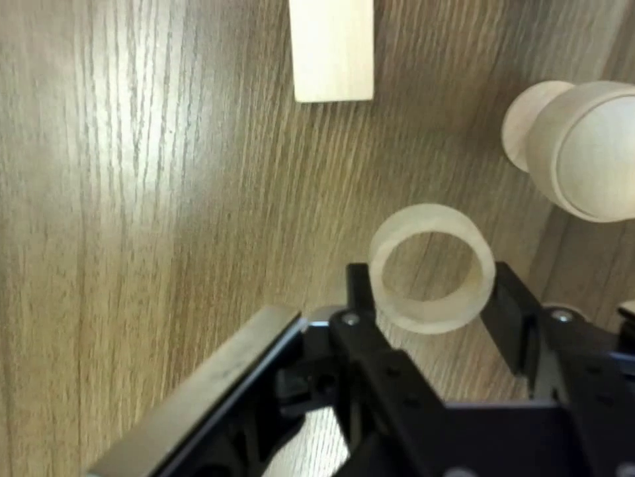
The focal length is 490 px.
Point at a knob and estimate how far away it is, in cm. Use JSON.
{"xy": [628, 155], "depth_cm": 14.7}
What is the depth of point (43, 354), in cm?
25.0
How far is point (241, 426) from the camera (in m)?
0.097
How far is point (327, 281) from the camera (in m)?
0.241
